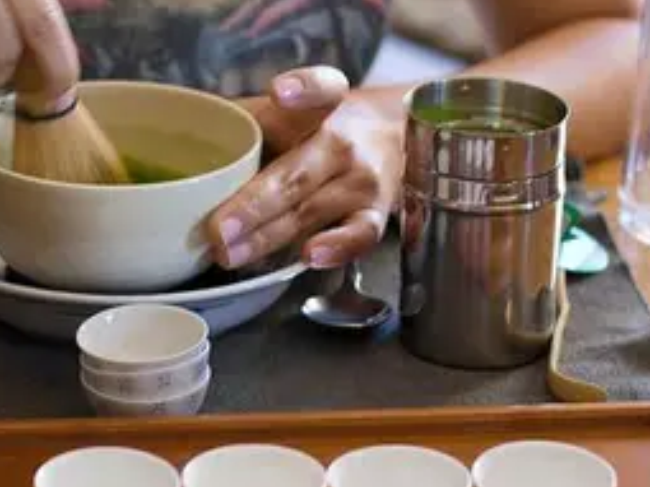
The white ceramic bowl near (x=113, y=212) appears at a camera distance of 112 cm.
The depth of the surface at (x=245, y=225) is 115 cm.
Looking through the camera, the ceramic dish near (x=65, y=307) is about 114 cm away.
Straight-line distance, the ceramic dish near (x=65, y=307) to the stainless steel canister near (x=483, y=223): 18 cm.
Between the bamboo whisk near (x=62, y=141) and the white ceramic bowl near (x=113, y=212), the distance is 6 cm.
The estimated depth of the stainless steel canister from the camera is 112 cm.
